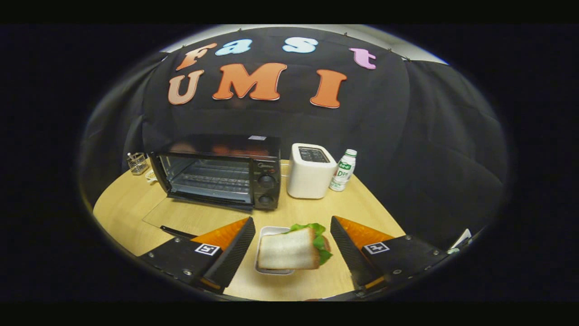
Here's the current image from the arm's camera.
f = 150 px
Let me know the depth of the wooden table at (312,213). A rough figure will do. Tell me briefly. Somewhere near 42 centimetres.
How far off is the white pop-up toaster at (310,172) from whoever took this picture? A rough figure will do. Tell me briefly. Close to 41 centimetres.
How far apart are the small white dish at (270,232) and the wooden table at (312,213) in real space, point to point? A rough figure will do. Answer in a sentence. I'd say 15 centimetres.
which one is more distant the black toaster oven at (221,174) or the small white dish at (270,232)
Answer in a sentence. I think the black toaster oven.
Between pixel (292,269) and pixel (401,215), which is further from where the shot was taken? Answer in a sentence. That would be pixel (401,215).
